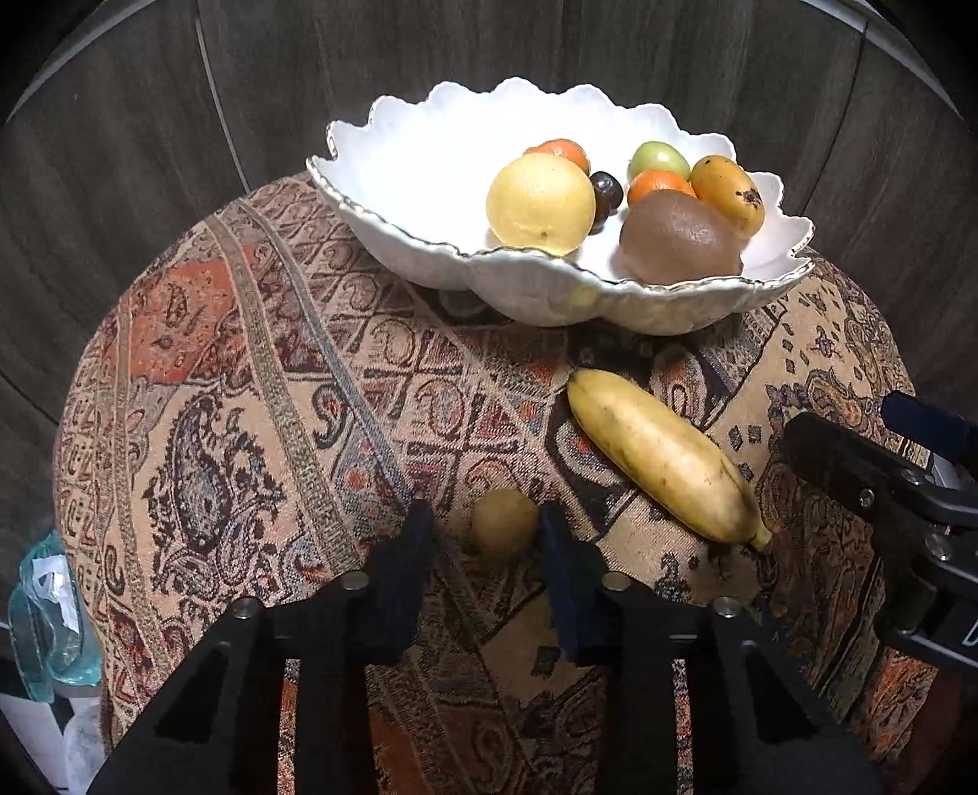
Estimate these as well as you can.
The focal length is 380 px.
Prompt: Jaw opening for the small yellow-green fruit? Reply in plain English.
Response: To grasp the small yellow-green fruit, the gripper must open about 2.2 centimetres.

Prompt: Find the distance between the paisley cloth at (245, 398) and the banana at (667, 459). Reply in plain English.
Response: The 3D distance between the paisley cloth and the banana comes to 17.6 centimetres.

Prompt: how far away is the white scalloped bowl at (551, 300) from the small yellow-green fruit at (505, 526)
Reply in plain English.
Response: A string stretched from the small yellow-green fruit to the white scalloped bowl would measure 7.1 centimetres.

